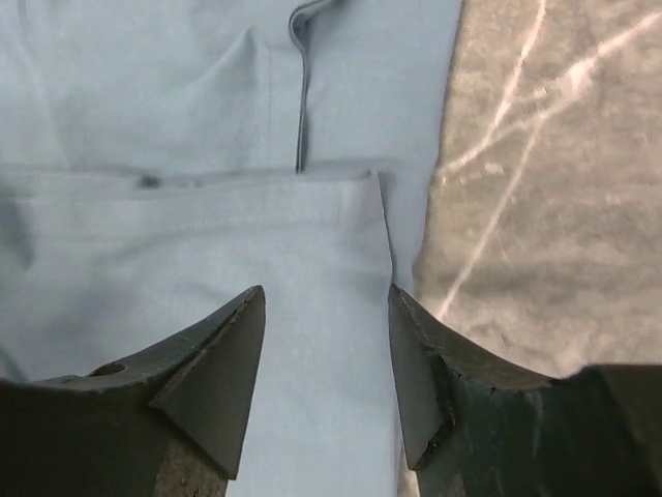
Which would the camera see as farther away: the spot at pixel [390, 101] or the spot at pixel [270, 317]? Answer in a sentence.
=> Looking at the spot at pixel [390, 101] and the spot at pixel [270, 317], the one further back is the spot at pixel [270, 317].
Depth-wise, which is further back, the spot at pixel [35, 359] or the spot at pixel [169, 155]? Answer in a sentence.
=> Out of the spot at pixel [35, 359] and the spot at pixel [169, 155], the one further from the camera is the spot at pixel [35, 359].
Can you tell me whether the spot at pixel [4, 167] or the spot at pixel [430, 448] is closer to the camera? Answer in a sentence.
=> Of the spot at pixel [4, 167] and the spot at pixel [430, 448], the lower depth value goes to the spot at pixel [430, 448].
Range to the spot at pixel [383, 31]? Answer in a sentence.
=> Seen from the camera, the spot at pixel [383, 31] lies at a depth of 7.9 inches.
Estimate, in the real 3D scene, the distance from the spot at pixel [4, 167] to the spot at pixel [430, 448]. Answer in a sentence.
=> Measured point to point, the spot at pixel [4, 167] and the spot at pixel [430, 448] are 11.9 inches apart.
